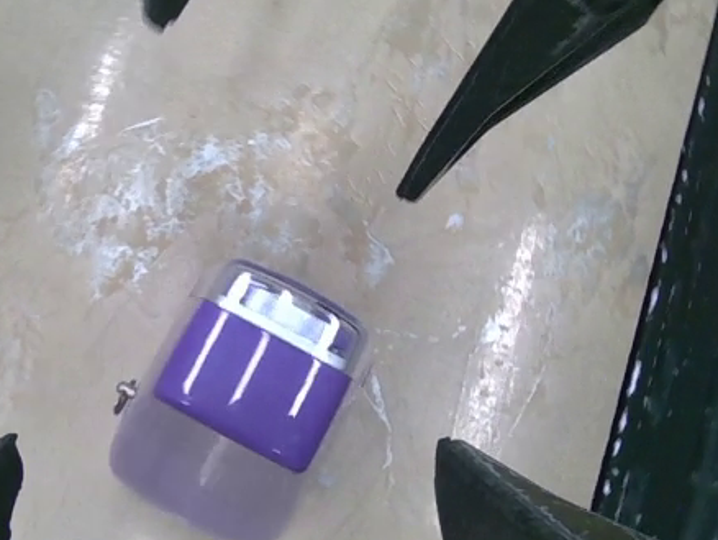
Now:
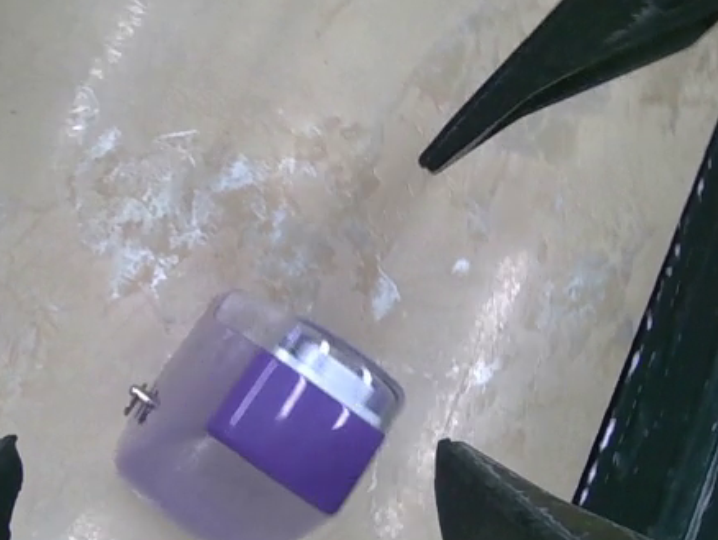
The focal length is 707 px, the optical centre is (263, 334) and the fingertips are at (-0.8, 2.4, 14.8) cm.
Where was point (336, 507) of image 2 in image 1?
[308, 464]
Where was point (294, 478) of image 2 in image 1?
[264, 441]
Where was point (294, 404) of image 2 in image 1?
[258, 362]
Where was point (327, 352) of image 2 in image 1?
[288, 301]
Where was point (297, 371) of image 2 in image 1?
[255, 324]
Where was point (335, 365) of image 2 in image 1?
[297, 313]
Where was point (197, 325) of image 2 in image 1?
[179, 313]
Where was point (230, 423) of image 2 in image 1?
[183, 388]
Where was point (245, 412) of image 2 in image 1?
[198, 374]
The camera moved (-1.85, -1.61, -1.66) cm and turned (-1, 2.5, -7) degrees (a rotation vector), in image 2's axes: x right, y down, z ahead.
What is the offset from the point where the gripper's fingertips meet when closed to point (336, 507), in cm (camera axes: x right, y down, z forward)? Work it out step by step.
Same point in image 1: (308, 464)
Lens distortion: small
Without the rotation = (308, 464) rotated by (1, -2.5, 7) degrees = (262, 454)
Disparity in x = 262 - 336 = -74 px
Pixels from centre = 262 - 263 = -1 px
Depth = (focal length * move right - pixels from centre * move ahead) / disparity = (707 * (-1.85) - (-1) * (-1.66)) / (-74) = (-1307.95 - 1.66) / (-74) = -1309.61 / (-74) = 17.7 cm
Right of the camera = (x - centre x) * depth / focal length = (336 - 263) * 17.7 / 707 = 1.8 cm
Down from the camera = (y - centre y) * depth / focal length = (507 - 334) * 17.7 / 707 = 4.3 cm
Offset = (right, down, depth) - fingertips = (1.8, 4.3, 17.7) - (-0.8, 2.4, 14.8) = (2.6, 1.9, 2.9) cm
Between the fingers? no
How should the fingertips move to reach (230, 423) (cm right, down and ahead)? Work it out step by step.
Same point in image 1: (183, 388)
Lens distortion: small
Without the rotation = (183, 388) rotated by (1, -2.5, 7) degrees = (146, 364)
Disparity in x = 146 - 230 = -84 px
Pixels from centre = 146 - 263 = -117 px
Depth = (focal length * move right - pixels from centre * move ahead) / disparity = (707 * (-1.85) - (-117) * (-1.66)) / (-84) = (-1307.95 - 194.22) / (-84) = -1502.17 / (-84) = 17.9 cm
Right of the camera = (x - centre x) * depth / focal length = (230 - 263) * 17.9 / 707 = -0.8 cm
Down from the camera = (y - centre y) * depth / focal length = (423 - 334) * 17.9 / 707 = 2.3 cm
Offset = (right, down, depth) - fingertips = (-0.8, 2.3, 17.9) - (-0.8, 2.4, 14.8) = (0.0, -0.1, 3.1) cm
Between the fingers? no
